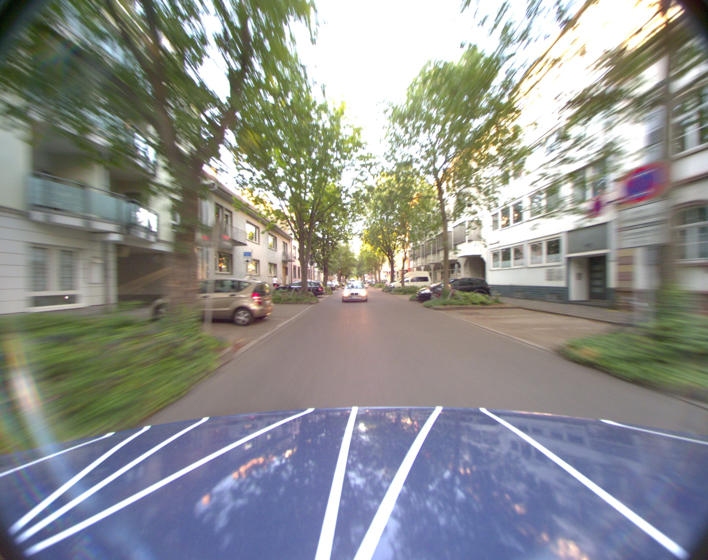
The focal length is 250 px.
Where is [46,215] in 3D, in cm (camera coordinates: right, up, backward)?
(-882, 192, -709)

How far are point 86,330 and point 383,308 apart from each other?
1137cm

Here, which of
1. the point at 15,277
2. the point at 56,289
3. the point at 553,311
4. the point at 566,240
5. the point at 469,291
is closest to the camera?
the point at 15,277

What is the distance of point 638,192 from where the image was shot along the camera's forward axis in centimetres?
383

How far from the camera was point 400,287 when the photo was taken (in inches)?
1015

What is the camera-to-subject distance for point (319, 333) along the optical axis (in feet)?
25.5

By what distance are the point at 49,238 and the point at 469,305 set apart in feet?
53.7

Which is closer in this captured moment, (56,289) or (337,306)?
(56,289)

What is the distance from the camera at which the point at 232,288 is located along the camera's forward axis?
904 cm

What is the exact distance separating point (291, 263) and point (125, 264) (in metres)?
22.1

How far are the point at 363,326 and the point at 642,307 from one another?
652cm

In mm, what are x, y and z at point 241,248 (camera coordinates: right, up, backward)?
(-9293, 2810, -20189)

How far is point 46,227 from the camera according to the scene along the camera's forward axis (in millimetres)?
7148

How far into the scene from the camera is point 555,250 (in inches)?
608

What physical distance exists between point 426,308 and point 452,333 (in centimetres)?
612

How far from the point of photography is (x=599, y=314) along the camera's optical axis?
33.1ft

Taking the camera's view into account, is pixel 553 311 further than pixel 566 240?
No

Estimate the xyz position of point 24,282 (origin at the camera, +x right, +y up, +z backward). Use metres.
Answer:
(-9.18, 0.02, -6.91)

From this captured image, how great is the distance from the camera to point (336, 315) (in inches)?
460

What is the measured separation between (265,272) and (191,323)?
2246cm

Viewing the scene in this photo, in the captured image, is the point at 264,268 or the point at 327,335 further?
the point at 264,268

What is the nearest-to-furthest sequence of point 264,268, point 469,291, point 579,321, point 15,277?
point 15,277
point 579,321
point 469,291
point 264,268

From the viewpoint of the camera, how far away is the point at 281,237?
104 ft
